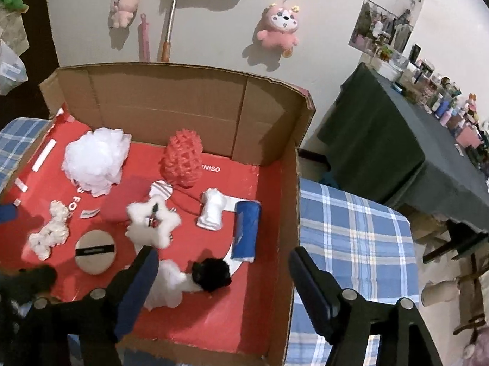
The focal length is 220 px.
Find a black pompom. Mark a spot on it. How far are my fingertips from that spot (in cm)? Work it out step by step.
Where the fingertips would meet: pixel (223, 253), depth ≈ 12.9 cm
Black pompom: pixel (211, 274), depth ≈ 20.0 cm
Forward = object depth - fingertip depth = 20.0 - 12.9 = 7.1 cm
Right of the fingertips ≈ -1.2 cm
Down from the fingertips ≈ 4.2 cm
Distance = √(forward² + right² + down²) = √(7.1² + (-1.2)² + 4.2²) = 8.3 cm
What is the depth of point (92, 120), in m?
0.291
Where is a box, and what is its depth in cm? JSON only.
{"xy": [248, 119], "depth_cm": 25.5}
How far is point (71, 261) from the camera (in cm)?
20.9
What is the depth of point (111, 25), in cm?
81.3
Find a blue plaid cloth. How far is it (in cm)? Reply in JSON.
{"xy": [353, 238], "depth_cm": 27.2}
